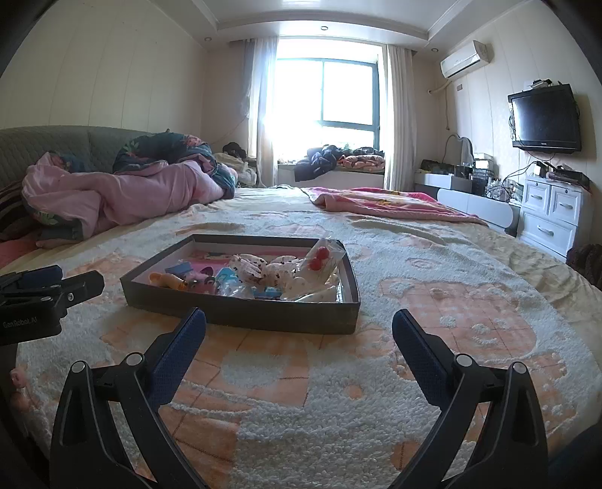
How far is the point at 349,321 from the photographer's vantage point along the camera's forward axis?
0.733 ft

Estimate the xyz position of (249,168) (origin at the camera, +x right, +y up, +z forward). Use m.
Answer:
(-0.541, 0.866, 2.395)

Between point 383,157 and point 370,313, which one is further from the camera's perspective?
point 383,157

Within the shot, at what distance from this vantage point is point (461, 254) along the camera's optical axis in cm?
44.0

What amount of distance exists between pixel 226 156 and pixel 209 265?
2.307 meters

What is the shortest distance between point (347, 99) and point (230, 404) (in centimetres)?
385.1

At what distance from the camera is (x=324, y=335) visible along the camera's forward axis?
226 millimetres

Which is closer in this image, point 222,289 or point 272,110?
point 222,289

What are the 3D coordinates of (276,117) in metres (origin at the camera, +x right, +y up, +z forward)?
(-0.275, 1.603, 2.529)

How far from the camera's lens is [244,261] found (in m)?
0.296

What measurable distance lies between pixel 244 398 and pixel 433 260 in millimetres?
436

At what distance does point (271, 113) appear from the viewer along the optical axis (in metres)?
2.468

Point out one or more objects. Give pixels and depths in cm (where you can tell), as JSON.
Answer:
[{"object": "shallow dark cardboard tray", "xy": [240, 314], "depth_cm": 22.6}, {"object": "white spotted bow", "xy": [263, 269], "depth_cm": 28.6}, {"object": "wall television", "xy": [543, 118]}]

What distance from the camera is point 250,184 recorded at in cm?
238.5

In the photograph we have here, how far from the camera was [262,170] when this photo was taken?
2670 millimetres

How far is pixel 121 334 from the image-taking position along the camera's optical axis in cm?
18.8

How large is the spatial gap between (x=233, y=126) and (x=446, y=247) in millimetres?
2958

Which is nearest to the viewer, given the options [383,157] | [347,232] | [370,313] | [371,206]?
[370,313]
